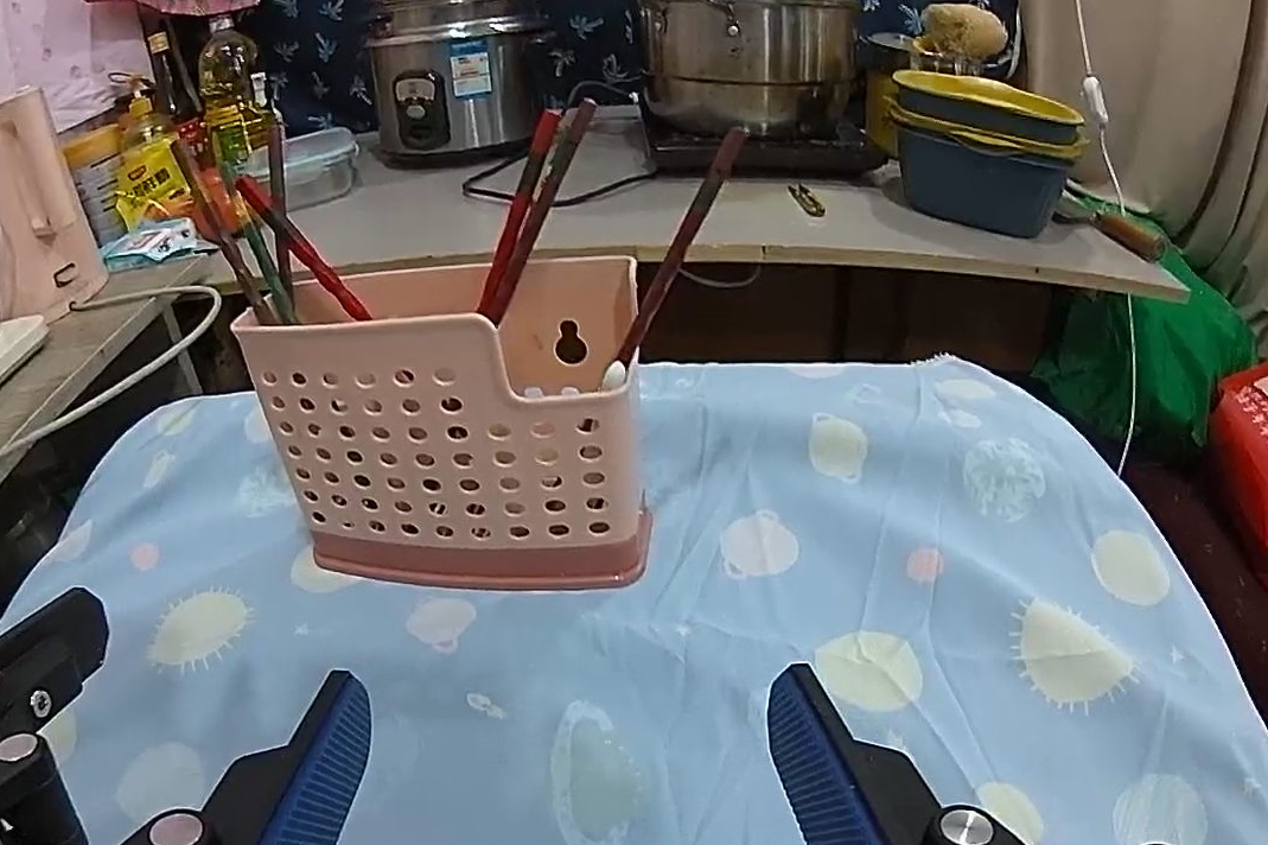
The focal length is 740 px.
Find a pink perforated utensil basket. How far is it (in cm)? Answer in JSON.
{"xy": [422, 465], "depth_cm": 33.7}
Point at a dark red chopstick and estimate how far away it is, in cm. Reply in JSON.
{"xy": [732, 144], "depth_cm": 28.3}
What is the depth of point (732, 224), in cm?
66.3
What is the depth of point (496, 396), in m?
0.306
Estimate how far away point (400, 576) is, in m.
0.381
